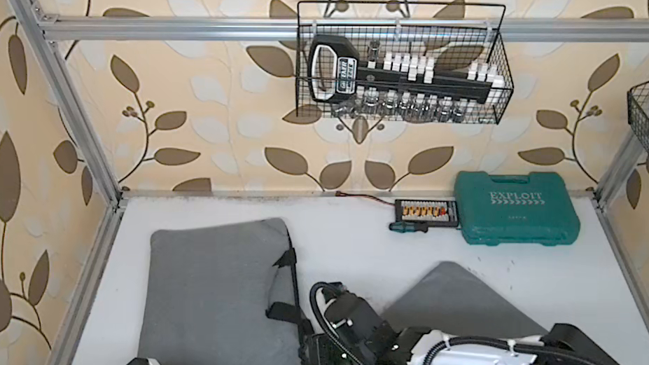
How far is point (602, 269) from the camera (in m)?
1.099
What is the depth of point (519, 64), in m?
1.013
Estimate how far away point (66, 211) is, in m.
1.080
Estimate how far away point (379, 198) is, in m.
1.223
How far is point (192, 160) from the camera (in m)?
1.200
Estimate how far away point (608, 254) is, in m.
1.129
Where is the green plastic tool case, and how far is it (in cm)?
(538, 209), 114.3 cm
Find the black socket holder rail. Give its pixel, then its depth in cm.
(335, 74), 86.8 cm
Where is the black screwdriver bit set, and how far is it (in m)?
(411, 215), 1.173 m
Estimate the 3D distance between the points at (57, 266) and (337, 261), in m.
0.557
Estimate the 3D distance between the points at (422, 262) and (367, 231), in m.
0.149
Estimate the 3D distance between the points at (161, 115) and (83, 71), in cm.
16.5
